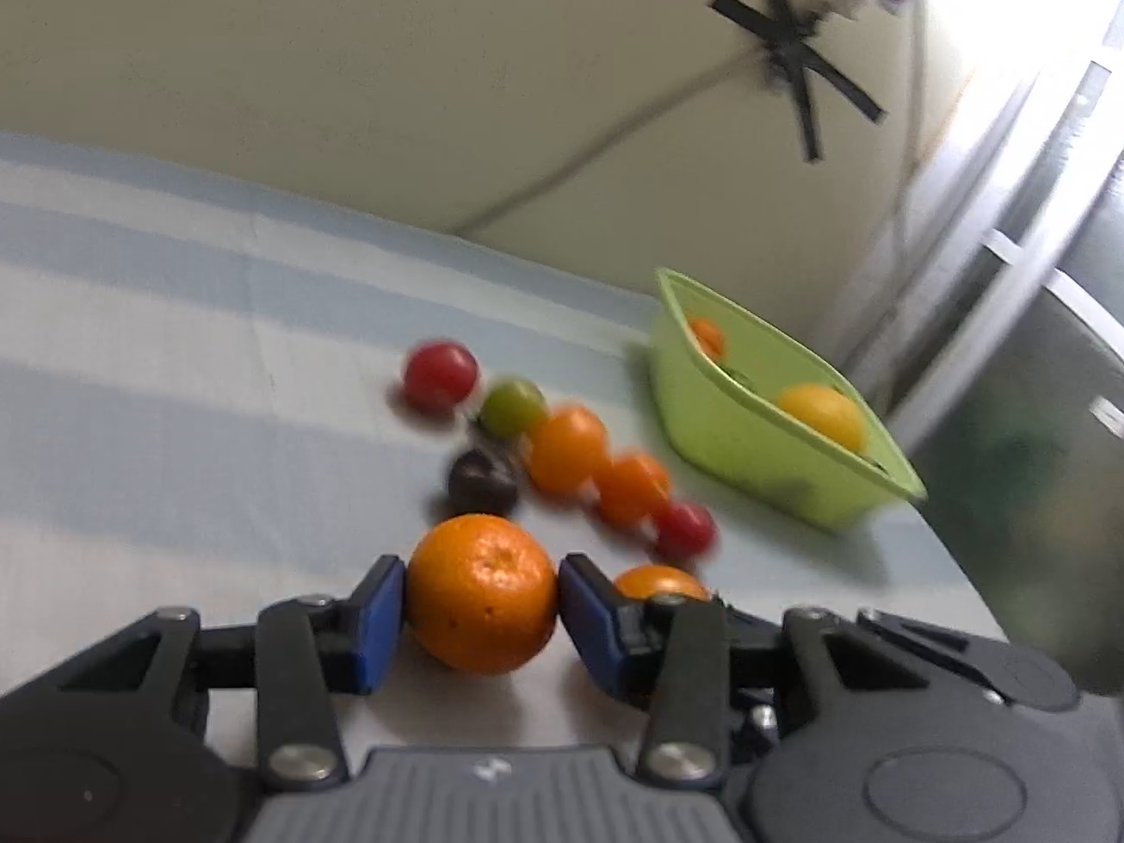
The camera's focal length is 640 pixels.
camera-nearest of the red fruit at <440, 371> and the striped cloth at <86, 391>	striped cloth
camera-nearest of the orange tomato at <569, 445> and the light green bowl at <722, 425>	orange tomato
